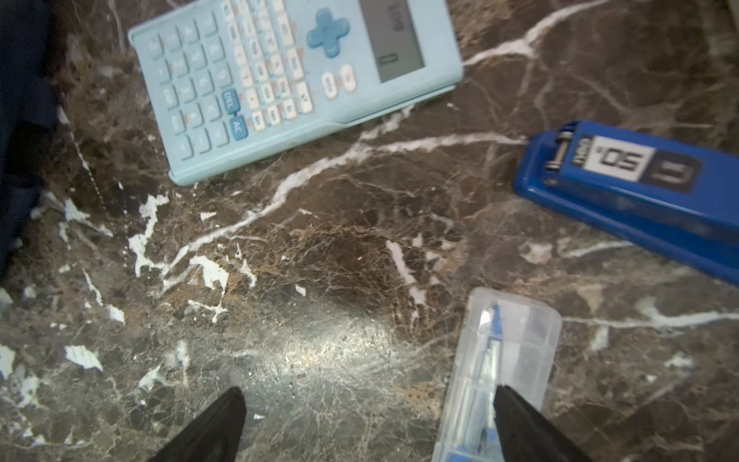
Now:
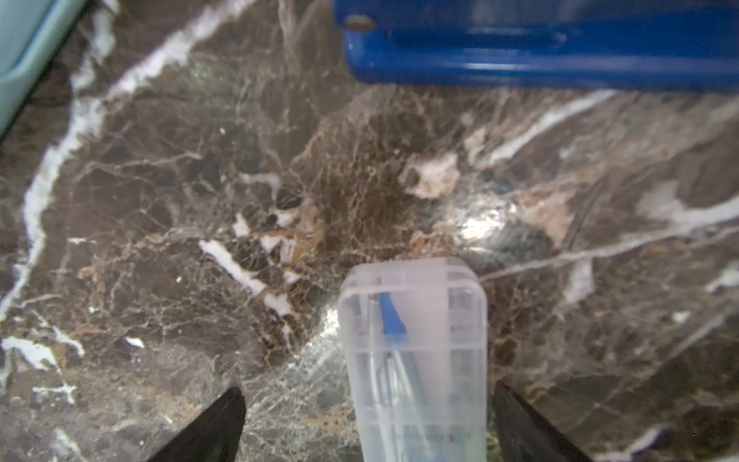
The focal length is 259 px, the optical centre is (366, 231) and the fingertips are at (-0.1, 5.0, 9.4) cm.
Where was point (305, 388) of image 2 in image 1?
[407, 362]
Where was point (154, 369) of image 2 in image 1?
[302, 314]
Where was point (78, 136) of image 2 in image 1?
[346, 159]
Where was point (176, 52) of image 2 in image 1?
[427, 145]
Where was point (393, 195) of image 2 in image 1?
[513, 254]
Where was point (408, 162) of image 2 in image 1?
[526, 240]
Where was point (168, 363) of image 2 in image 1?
[316, 313]
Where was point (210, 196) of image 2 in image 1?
[407, 218]
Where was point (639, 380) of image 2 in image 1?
[624, 417]
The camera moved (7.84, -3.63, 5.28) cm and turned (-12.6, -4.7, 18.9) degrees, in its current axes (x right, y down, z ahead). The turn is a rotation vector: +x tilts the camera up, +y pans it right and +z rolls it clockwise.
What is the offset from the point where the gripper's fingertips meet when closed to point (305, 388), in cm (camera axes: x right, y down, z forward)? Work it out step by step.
Same point in image 1: (407, 362)
Lens distortion: small
With the camera's turn undone = (407, 362) rotated by (12.6, 4.7, -18.9) degrees = (454, 278)
Shift in x = 454 - 305 = 149 px
Pixels from centre = 454 - 366 = 88 px
Depth = (focal length × move right - pixels from centre × move ahead) / shift = (259 × 7.84 - 88 × 5.28) / 149 = (2030.56 - 464.64) / 149 = 1565.92 / 149 = 10.5 cm
Right of the camera ≈ -2.5 cm
Down from the camera ≈ 6.0 cm
Offset = (right, down, depth) - fingertips = (-2.5, 6.0, 10.5) - (-0.1, 5.0, 9.4) = (-2.4, 1.0, 1.1) cm
Between the fingers? maybe
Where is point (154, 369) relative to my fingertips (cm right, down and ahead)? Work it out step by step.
Same point in image 1: (302, 314)
Lens distortion: small
With the camera's turn undone = (302, 314) rotated by (12.6, 4.7, -18.9) degrees = (346, 266)
Shift in x = 346 - 154 = 192 px
Pixels from centre = 346 - 366 = -20 px
Depth = (focal length × move right - pixels from centre × move ahead) / shift = (259 × 7.84 - (-20) × 5.28) / 192 = (2030.56 - (-105.6)) / 192 = 2136.16 / 192 = 11.1 cm
Right of the camera ≈ -9.1 cm
Down from the camera ≈ 5.5 cm
Offset = (right, down, depth) - fingertips = (-9.1, 5.5, 11.1) - (-0.1, 5.0, 9.4) = (-9.0, 0.5, 1.7) cm
Between the fingers? no
